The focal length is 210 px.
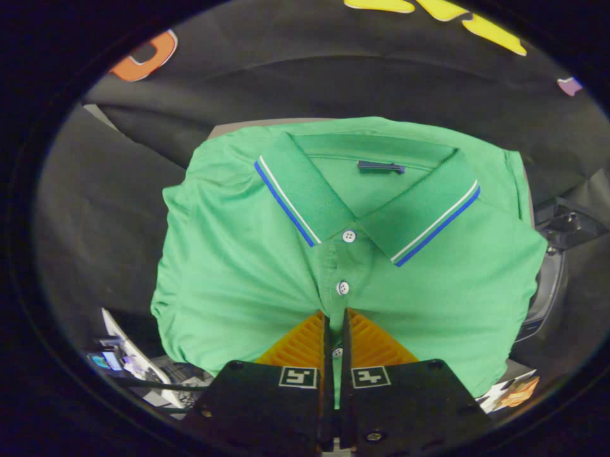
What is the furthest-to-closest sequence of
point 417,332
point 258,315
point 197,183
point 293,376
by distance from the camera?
point 197,183, point 258,315, point 417,332, point 293,376

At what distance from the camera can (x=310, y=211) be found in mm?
138

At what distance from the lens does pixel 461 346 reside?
0.306 feet

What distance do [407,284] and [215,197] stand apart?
171mm

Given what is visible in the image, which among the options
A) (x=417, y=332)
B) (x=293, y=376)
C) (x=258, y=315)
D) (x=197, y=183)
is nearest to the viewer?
(x=293, y=376)

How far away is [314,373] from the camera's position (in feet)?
0.203

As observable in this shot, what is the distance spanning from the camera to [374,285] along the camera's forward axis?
12.8 centimetres

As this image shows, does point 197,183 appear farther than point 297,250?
Yes

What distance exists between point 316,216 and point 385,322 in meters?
0.097

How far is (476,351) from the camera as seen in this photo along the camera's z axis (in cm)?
8.7

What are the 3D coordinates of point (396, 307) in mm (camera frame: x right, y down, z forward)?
(60, 62, 119)

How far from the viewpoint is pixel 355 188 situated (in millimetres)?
140

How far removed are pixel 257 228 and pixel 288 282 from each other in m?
0.051

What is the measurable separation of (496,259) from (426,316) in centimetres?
7.9

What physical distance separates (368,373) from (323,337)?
0.141 feet

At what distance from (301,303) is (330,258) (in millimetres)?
42

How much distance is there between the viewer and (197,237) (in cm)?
15.9

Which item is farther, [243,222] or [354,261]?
[243,222]

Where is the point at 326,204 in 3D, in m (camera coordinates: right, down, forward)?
(0.014, -0.019, 0.138)

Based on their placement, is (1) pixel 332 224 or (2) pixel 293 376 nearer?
(2) pixel 293 376

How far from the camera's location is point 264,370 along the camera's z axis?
0.064 m

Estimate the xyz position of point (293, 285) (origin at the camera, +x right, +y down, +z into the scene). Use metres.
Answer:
(-0.009, 0.045, 0.136)

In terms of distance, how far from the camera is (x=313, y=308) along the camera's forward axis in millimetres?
133
